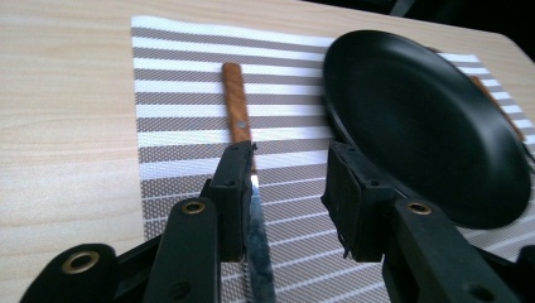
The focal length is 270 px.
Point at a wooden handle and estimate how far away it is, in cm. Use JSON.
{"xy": [236, 104], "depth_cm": 20.8}
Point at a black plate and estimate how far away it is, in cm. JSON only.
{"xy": [422, 120], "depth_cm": 26.5}
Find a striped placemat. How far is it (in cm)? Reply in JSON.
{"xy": [170, 70], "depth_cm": 20.9}
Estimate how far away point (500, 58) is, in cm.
42.8
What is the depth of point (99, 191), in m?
0.151
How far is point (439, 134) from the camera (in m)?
0.262
